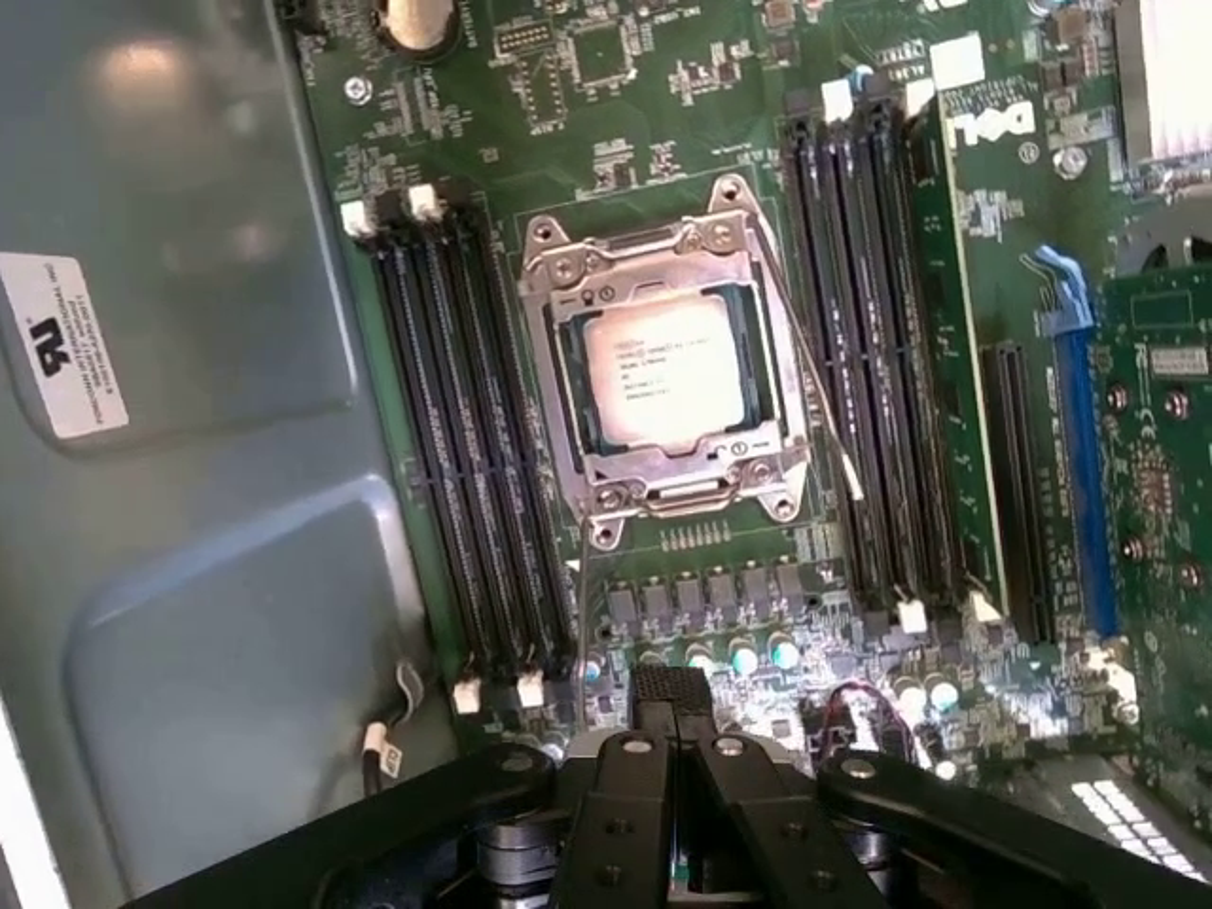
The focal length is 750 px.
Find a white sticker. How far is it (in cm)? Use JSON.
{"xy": [48, 292], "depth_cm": 12.2}
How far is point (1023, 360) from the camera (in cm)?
20.7
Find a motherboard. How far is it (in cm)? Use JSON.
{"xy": [781, 389], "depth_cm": 22.0}
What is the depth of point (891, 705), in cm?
23.2
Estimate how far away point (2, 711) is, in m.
0.093
